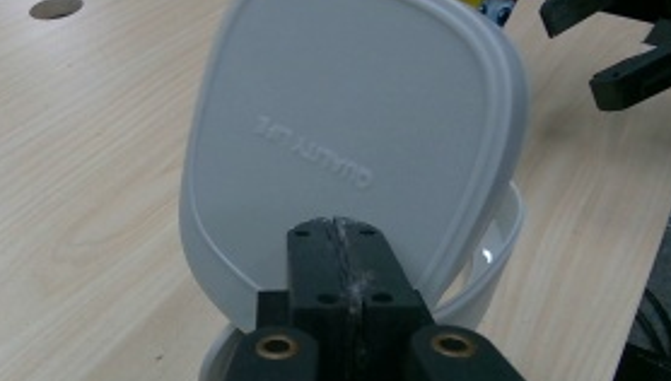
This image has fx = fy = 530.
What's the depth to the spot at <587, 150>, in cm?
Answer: The depth is 35.0 cm.
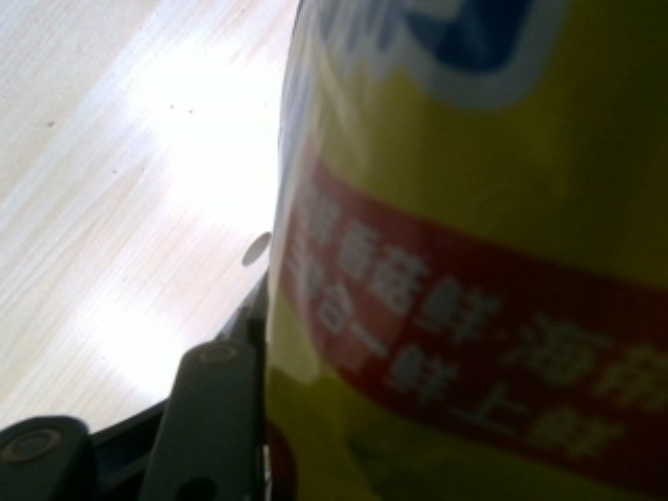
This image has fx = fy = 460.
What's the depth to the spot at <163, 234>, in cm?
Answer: The depth is 29.3 cm.
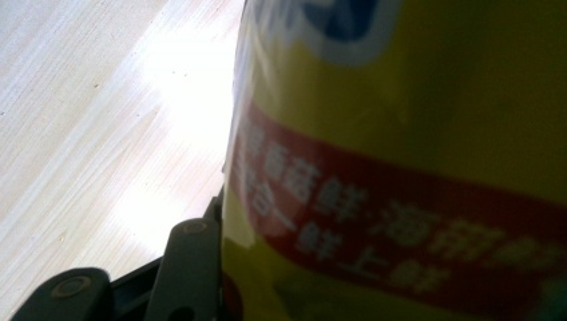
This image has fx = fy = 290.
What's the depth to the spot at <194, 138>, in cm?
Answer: The depth is 30.2 cm.
